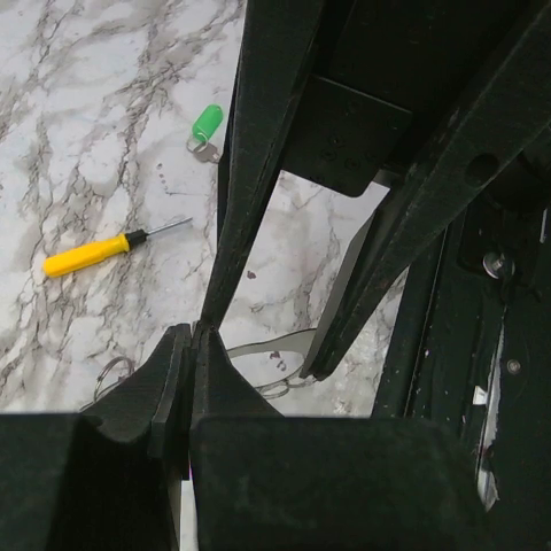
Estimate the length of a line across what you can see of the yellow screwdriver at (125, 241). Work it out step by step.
Physical size ≈ 14.7 cm
Edge pixels: (44, 270), (191, 218)
Apparent size = sqrt((191 - 44)^2 + (270 - 218)^2) = 156 px
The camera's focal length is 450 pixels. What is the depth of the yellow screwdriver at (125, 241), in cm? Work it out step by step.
Distance = focal length * physical size / apparent size = 450 * 14.7 / 156 = 42.4 cm
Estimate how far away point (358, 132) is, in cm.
15.6
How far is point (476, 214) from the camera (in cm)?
45.2
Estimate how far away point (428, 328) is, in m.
0.413
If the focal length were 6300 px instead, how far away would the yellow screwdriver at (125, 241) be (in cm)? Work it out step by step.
Distance = focal length * physical size / apparent size = 6300 * 14.7 / 156 = 593.7 cm
